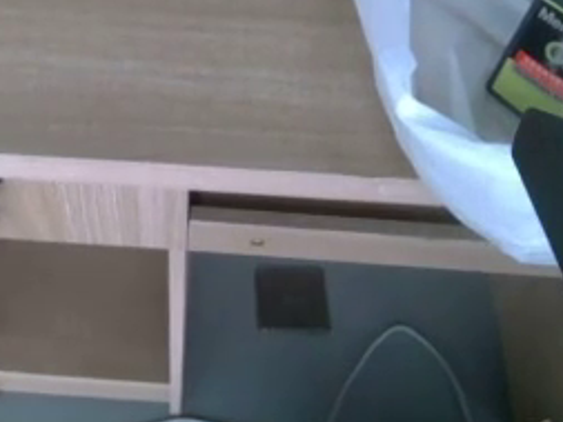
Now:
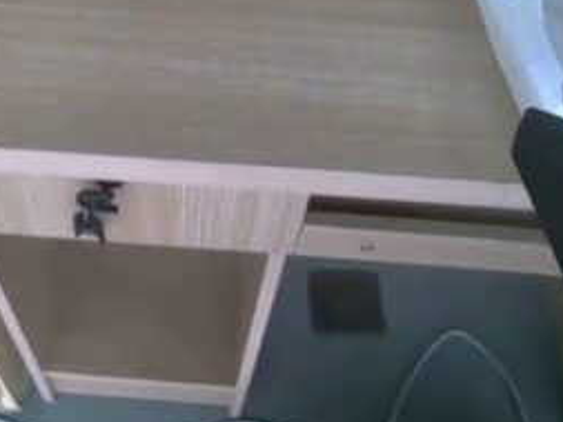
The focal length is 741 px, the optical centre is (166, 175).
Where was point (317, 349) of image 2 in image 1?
[256, 346]
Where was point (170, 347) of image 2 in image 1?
[107, 345]
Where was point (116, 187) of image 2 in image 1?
out of view
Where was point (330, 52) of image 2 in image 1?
[209, 46]
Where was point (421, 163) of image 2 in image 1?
[288, 156]
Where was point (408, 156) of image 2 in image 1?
[276, 150]
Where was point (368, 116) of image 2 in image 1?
[240, 110]
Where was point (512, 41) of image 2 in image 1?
[366, 33]
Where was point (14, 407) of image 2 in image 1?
out of view
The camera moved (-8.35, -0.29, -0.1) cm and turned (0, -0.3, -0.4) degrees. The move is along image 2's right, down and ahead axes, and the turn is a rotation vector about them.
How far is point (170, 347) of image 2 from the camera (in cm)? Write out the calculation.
Match in image 1: (107, 345)
Lens distortion: small
With the camera's turn undone = (107, 345) rotated by (0, 0.3, 0.4) degrees = (110, 345)
Shift in x = 110 - 170 = -60 px
Pixels from centre = 110 - 166 = -56 px
Depth = (focal length * move right - pixels from centre * move ahead) / shift = (741 * (-8.35) - (-56) * (-0.1)) / (-60) = (-6187.35 - 5.6) / (-60) = -6192.95 / (-60) = 103.2 cm
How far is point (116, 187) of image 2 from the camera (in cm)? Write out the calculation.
Match in image 1: out of view, so can't triangulate
Depth by eye ~ 51.5 cm
